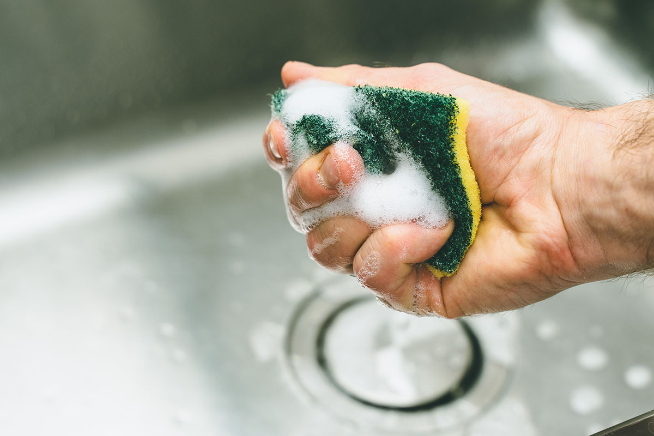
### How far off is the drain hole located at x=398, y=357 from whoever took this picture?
about 443 mm

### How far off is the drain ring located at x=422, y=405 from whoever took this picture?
about 425 mm

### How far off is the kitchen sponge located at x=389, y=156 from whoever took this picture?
about 367 mm

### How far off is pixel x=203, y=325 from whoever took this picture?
about 456 mm

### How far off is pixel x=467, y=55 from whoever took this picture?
about 586 mm

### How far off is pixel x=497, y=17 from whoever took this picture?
about 584 mm

